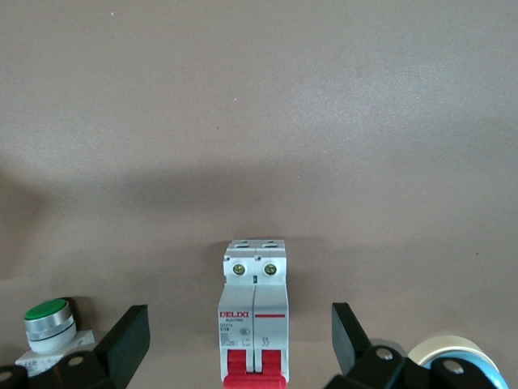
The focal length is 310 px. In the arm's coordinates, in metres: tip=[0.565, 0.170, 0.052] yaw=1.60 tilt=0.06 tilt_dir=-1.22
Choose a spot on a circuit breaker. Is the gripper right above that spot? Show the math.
Circuit breaker: pixel (252, 308)
Where the gripper would land: (240, 309)
Gap right in the picture ≈ 0.007 m
Gap up in the picture ≈ 0.003 m
Picture right, in the arm's axes = (cos(yaw), sin(yaw)) = (cos(1.60), sin(1.60)) = (-0.029, 1.000)
Picture up, in the arm's axes = (-sin(yaw), cos(yaw)) = (-1.000, -0.029)
Move = gap right * picture right + gap up * picture up = 0.007 * (-0.029, 1.000) + 0.003 * (-1.000, -0.029) = (-0.003, 0.007) m
New position = tip + move = (0.565, 0.170) + (-0.003, 0.007) = (0.562, 0.177) m
Distance to move = sqrt((-0.003)^2 + 0.007^2) = 0.008 m
Lined up (within 0.02 m)? 0.008 < 0.02, so yes
